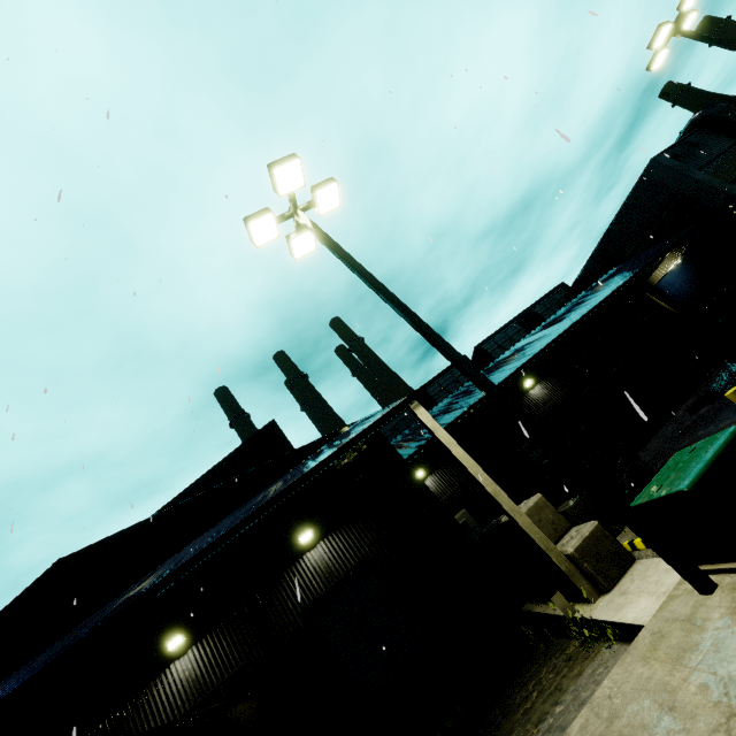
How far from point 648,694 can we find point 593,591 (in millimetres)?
3805

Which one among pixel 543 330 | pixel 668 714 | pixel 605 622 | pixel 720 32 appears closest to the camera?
pixel 668 714

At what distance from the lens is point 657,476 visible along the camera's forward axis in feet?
18.4

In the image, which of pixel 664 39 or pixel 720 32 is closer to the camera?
pixel 664 39

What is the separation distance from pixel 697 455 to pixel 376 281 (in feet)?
18.8

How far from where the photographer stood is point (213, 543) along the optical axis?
25.8 ft

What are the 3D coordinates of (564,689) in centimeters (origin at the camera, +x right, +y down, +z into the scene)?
(353, 578, 662)

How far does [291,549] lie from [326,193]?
1178 centimetres

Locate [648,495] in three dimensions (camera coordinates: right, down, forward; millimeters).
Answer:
(4007, 1818, 5266)

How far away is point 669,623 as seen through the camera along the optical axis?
466 centimetres

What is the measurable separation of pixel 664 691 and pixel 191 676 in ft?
43.1

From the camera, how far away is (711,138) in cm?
2422

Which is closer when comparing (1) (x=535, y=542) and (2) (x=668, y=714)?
(2) (x=668, y=714)

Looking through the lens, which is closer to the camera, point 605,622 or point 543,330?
point 605,622

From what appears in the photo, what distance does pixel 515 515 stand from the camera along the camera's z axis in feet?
26.7

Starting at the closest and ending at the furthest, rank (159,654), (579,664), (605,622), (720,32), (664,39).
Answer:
(605,622) → (579,664) → (159,654) → (664,39) → (720,32)

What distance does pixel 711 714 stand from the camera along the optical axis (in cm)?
326

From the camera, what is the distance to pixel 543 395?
22.9m

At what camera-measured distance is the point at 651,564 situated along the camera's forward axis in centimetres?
684

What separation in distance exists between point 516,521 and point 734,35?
3106 inches

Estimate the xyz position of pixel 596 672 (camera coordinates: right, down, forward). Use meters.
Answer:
(3.87, 5.15, 6.23)

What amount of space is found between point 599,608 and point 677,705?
12.5 feet

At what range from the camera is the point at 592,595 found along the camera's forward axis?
734 centimetres
